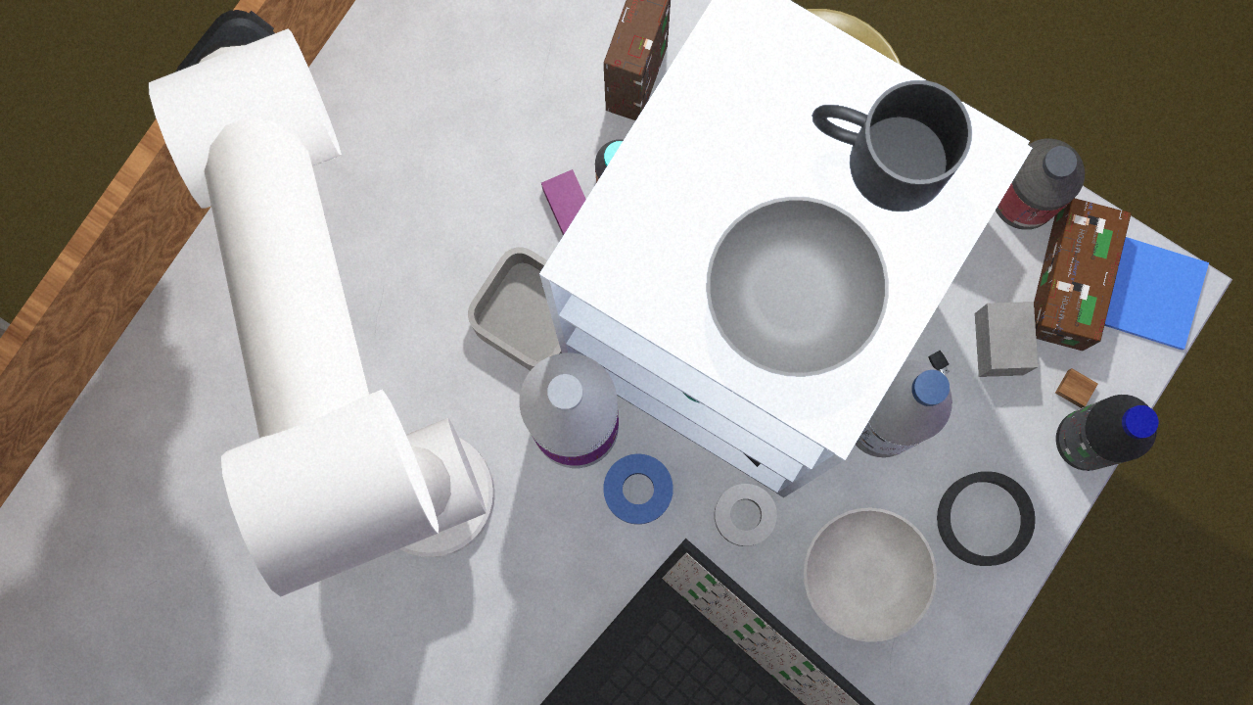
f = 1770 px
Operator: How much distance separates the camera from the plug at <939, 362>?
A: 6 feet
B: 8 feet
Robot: A
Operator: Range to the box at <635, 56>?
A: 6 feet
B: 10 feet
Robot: A
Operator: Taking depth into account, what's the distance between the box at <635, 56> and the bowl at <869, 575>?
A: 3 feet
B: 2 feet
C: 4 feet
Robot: B
